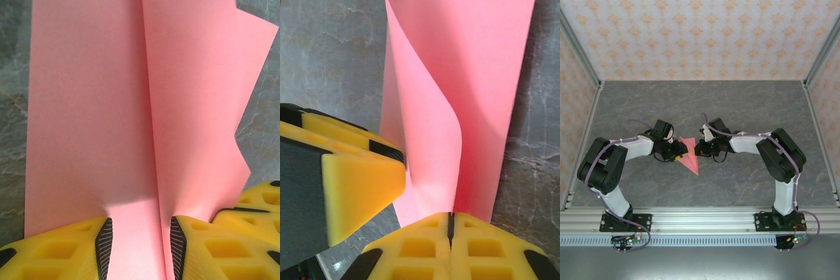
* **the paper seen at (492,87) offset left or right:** Right by 1.4 centimeters.
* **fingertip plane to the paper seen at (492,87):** 1.8 centimeters.
